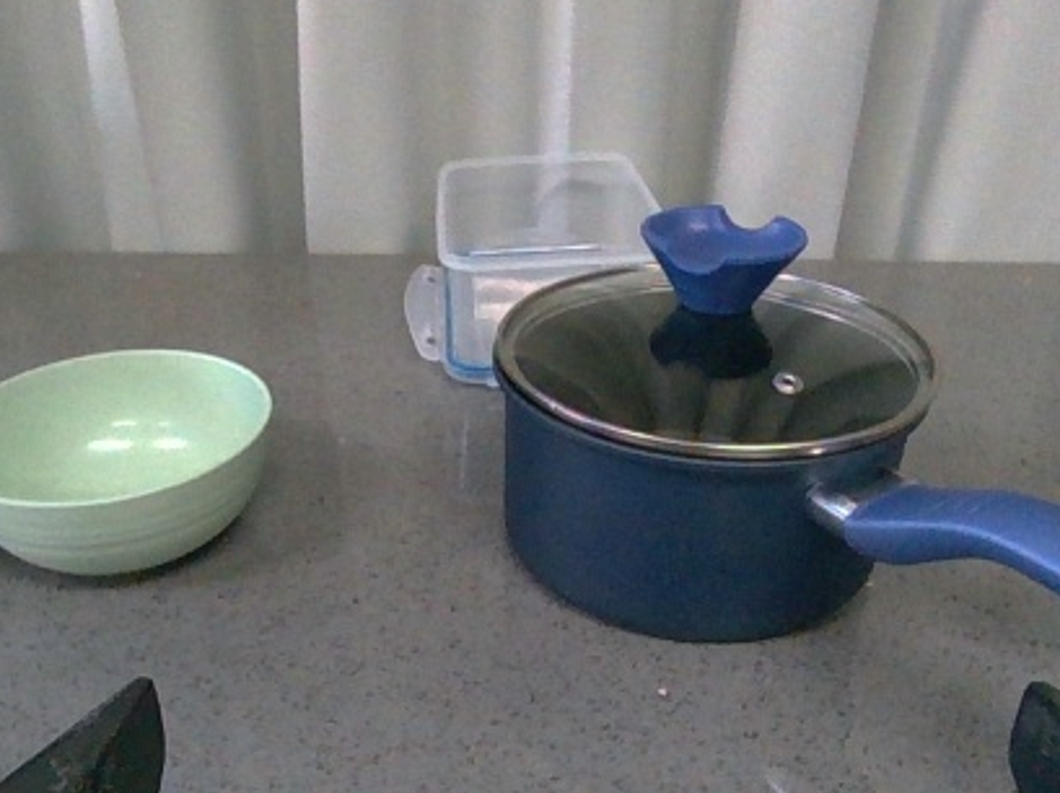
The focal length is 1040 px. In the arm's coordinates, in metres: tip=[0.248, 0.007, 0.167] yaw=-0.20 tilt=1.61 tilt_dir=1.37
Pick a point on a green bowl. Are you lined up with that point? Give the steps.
Green bowl: at (107, 454)
Spot straight below the gripper: below the picture
Offset right in the picture: about -0.191 m
Offset up in the picture: about 0.357 m
Picture right, in the arm's axes = (cos(yaw), sin(yaw)) = (cos(-0.20), sin(-0.20)) = (0.980, -0.199)
Picture up, in the arm's axes = (-sin(yaw), cos(yaw)) = (0.199, 0.980)
Move = offset right * picture right + offset up * picture up = -0.191 * (0.980, -0.199) + 0.357 * (0.199, 0.980) = (-0.116, 0.388) m
Target = tip + move = (0.248, 0.007) + (-0.116, 0.388) = (0.132, 0.395) m
Distance to move = sqrt((-0.116)^2 + 0.388^2) = 0.405 m
Lined up (within 0.02 m)? 0.405 >= 0.02, so no
